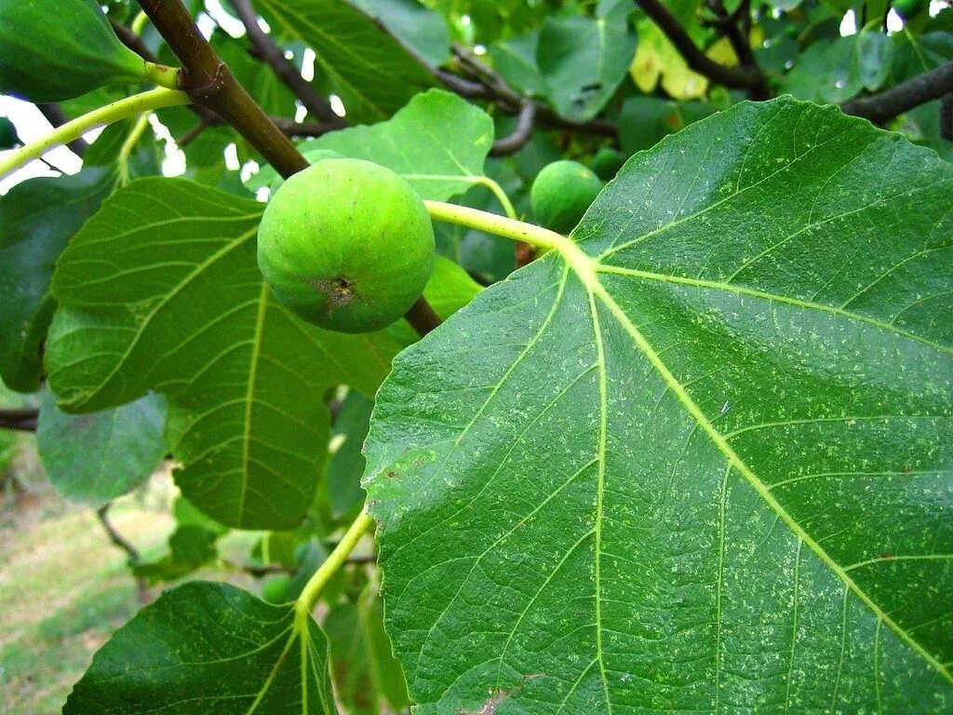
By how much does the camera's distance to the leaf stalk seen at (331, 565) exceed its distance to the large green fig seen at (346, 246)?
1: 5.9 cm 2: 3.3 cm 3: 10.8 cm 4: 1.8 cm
1
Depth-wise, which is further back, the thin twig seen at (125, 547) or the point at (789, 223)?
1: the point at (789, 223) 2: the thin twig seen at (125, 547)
2
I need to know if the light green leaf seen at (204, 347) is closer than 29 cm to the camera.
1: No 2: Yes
1
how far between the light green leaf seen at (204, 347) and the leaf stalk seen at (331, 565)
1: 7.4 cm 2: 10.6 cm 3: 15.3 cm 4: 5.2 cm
2
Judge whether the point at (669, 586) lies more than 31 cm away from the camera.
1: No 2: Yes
1
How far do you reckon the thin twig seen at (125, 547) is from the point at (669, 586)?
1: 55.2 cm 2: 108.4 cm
1
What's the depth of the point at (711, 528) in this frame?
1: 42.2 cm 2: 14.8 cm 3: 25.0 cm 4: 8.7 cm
3
